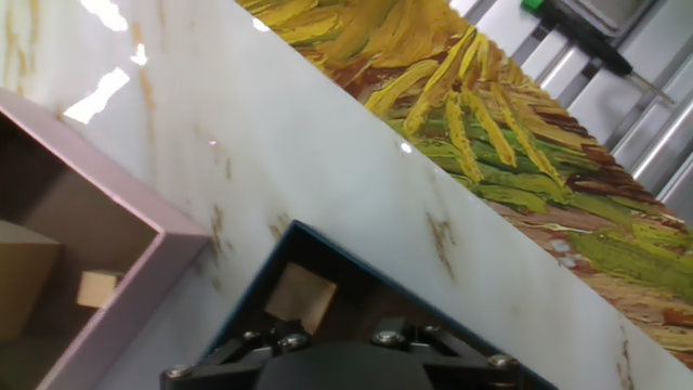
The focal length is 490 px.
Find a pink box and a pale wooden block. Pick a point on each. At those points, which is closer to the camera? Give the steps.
Pink box: at (130, 206), depth ≈ 23.5 cm
Pale wooden block: at (300, 297), depth ≈ 29.0 cm
Comparison: 23.5 < 29.0
Closer: pink box
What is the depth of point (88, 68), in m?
0.32
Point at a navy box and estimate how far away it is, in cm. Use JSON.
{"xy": [287, 244], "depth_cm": 29.0}
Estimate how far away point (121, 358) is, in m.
0.30
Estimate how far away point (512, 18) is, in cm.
31.9
